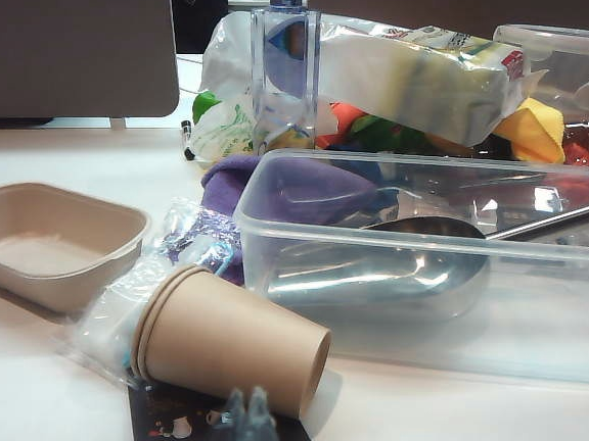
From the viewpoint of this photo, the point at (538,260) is 0.262 metres away.
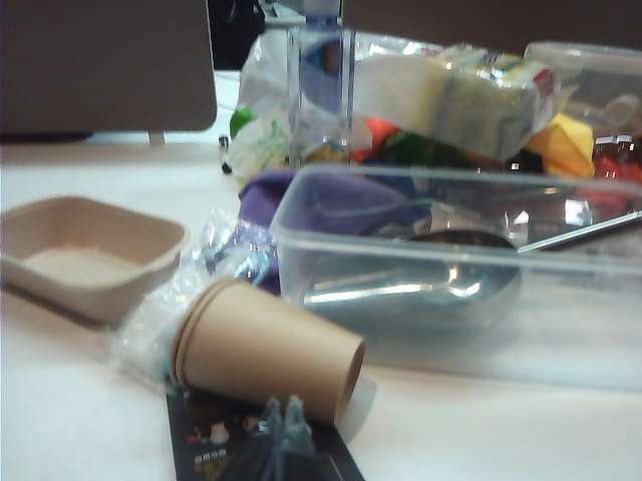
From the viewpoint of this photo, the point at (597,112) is 0.537 metres away.
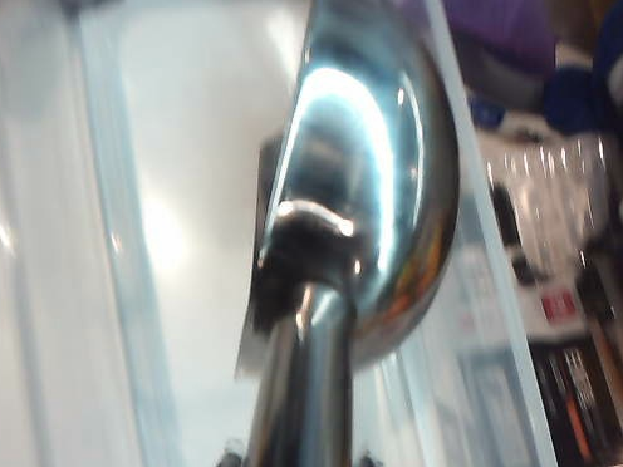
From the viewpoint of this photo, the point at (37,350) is 0.249 metres away.
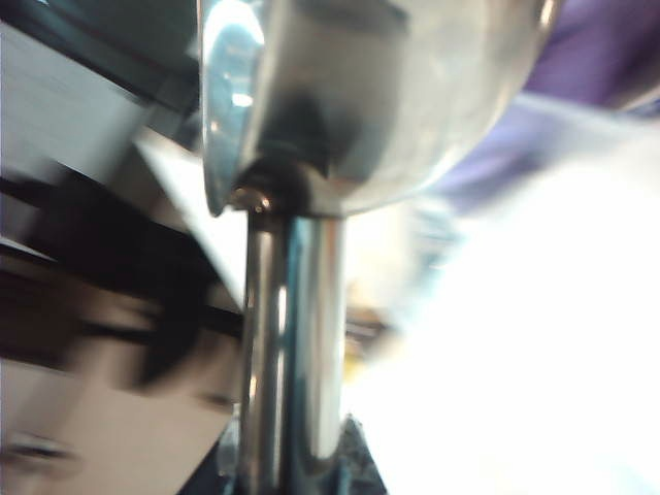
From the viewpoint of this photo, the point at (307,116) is 0.072 metres away.
